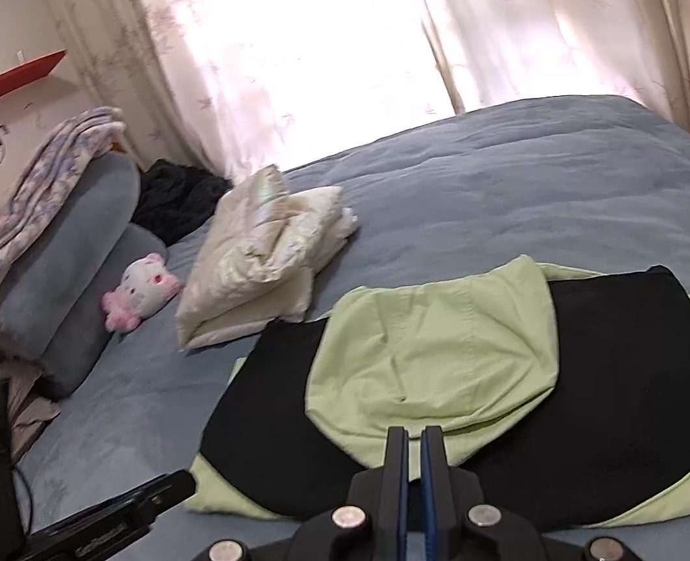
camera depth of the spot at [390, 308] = 0.456 metres
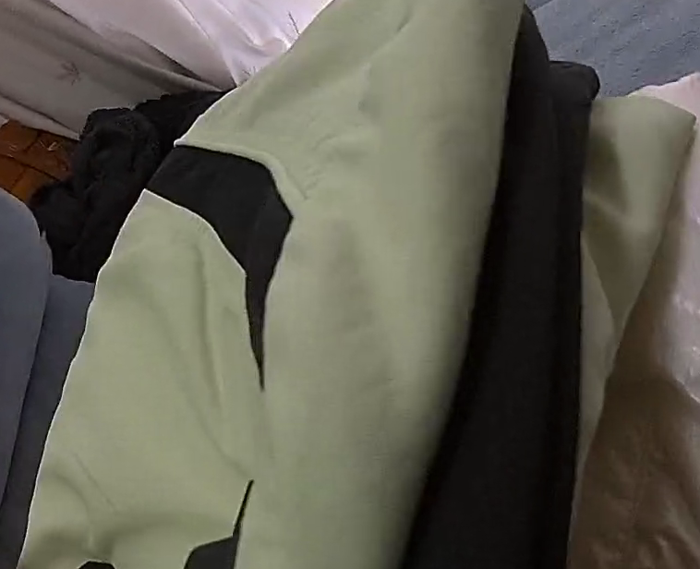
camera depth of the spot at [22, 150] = 1.095 metres
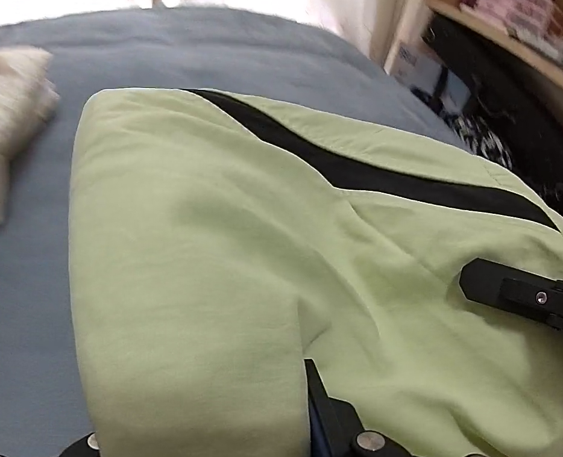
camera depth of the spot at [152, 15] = 0.869 metres
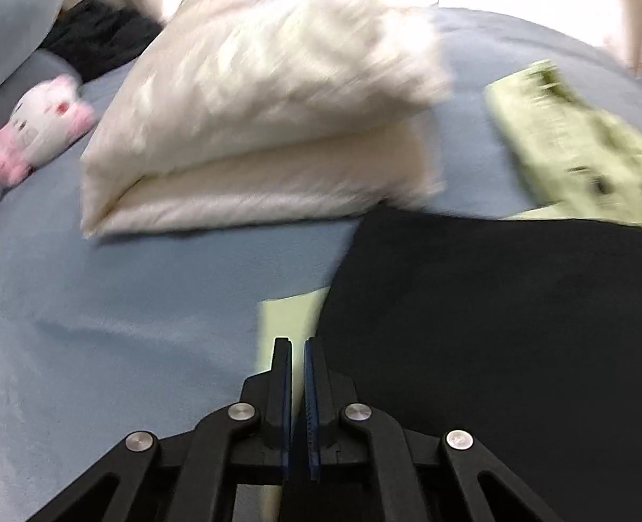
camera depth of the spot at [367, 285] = 0.153 metres
